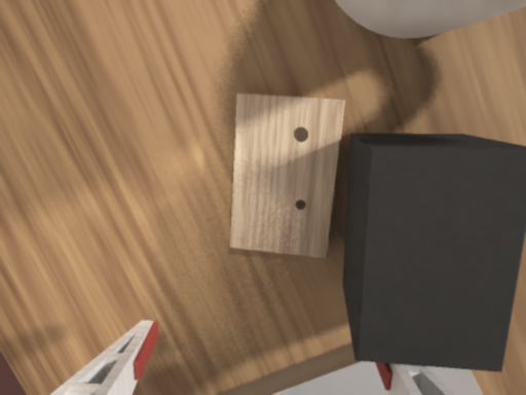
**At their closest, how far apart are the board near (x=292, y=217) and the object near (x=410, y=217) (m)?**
0.004 m

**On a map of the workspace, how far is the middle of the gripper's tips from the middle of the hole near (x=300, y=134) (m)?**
0.070 m

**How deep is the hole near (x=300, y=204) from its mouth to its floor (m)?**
0.005 m

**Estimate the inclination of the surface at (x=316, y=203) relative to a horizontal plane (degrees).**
0 deg

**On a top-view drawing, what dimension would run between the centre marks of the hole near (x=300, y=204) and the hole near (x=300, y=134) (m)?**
0.027 m

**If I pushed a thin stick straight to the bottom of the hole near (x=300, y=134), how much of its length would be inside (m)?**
0.004 m

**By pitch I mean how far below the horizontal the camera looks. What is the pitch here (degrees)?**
75 deg

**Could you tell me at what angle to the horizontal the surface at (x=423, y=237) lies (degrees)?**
0 deg

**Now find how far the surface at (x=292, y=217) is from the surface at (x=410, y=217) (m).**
0.055 m

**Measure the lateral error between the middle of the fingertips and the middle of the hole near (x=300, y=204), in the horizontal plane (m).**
0.044 m

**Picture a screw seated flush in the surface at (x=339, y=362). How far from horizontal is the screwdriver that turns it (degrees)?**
0 deg

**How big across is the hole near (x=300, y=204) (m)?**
0.004 m

